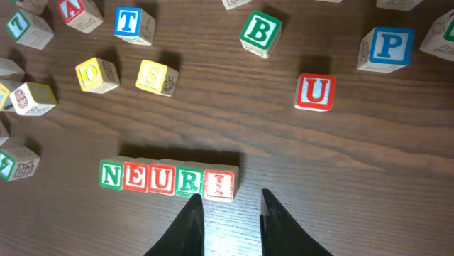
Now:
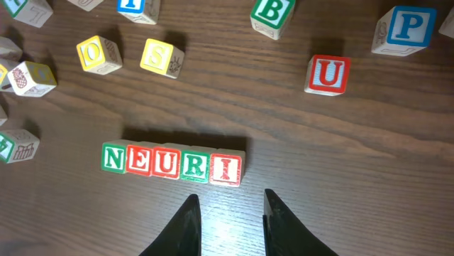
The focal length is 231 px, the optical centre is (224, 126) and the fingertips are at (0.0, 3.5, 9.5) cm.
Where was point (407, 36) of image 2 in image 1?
[388, 55]
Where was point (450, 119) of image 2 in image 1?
[436, 132]
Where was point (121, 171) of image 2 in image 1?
[118, 187]
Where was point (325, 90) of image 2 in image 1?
[312, 107]
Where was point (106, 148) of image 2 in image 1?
[104, 165]
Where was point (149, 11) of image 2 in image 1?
[144, 34]
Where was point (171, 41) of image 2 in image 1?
[165, 61]
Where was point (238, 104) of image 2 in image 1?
[231, 121]
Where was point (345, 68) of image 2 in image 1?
[331, 86]
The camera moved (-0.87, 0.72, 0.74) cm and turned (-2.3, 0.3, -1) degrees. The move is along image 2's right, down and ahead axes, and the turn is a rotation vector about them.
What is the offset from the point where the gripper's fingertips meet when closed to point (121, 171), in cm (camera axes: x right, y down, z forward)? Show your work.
Match in image 1: (118, 187)
Lens distortion: small
Without the rotation = (118, 187) rotated by (2.3, -0.3, 1) degrees = (117, 175)
Parallax in x = 117 - 121 = -4 px, too small to triangulate
Depth by eye ~ 24.3 cm
Right of the camera = (x - centre x) * depth / focal length = (121 - 224) * 24.3 / 231 = -10.8 cm
Down from the camera = (y - centre y) * depth / focal length = (171 - 126) * 24.3 / 231 = 4.7 cm
From the fingertips = (right, down, depth) - fingertips = (-10.8, 4.7, 24.3) - (0.0, 3.5, 9.5) = (-10.8, 1.2, 14.8) cm
Between the fingers? no
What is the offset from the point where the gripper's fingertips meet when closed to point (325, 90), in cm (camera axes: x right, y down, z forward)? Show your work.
Match in image 1: (312, 107)
Lens distortion: small
Without the rotation = (312, 107) rotated by (2.3, -0.3, 1) degrees = (311, 99)
Parallax in x = 311 - 325 = -14 px
Pixels from centre = 311 - 224 = 87 px
Depth = (focal length * move right - pixels from centre * move ahead) / parallax = (231 * (-0.87) - 87 * 0.74) / (-14) = (-200.97 - 64.38) / (-14) = -265.35 / (-14) = 19.0 cm
Right of the camera = (x - centre x) * depth / focal length = (325 - 224) * 19.0 / 231 = 8.3 cm
Down from the camera = (y - centre y) * depth / focal length = (90 - 126) * 19.0 / 231 = -3.0 cm
From the fingertips = (right, down, depth) - fingertips = (8.3, -3.0, 19.0) - (0.0, 3.5, 9.5) = (8.3, -6.5, 9.5) cm
Between the fingers? no
